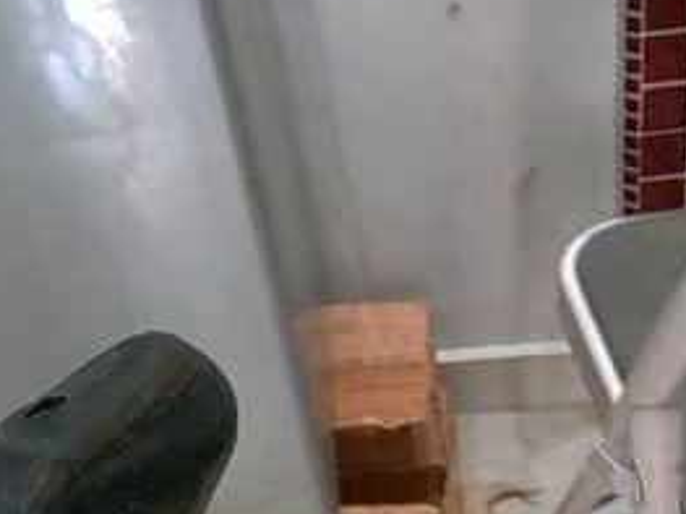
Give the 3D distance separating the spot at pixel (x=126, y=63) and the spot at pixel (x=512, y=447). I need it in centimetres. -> 71.4 cm
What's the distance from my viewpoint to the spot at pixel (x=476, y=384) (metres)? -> 1.145 m
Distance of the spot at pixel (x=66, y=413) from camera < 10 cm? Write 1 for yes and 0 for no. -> 1
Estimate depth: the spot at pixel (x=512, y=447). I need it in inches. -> 44.5 in
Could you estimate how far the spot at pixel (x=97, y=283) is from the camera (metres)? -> 0.622 m
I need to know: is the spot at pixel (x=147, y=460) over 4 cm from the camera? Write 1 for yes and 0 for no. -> 1
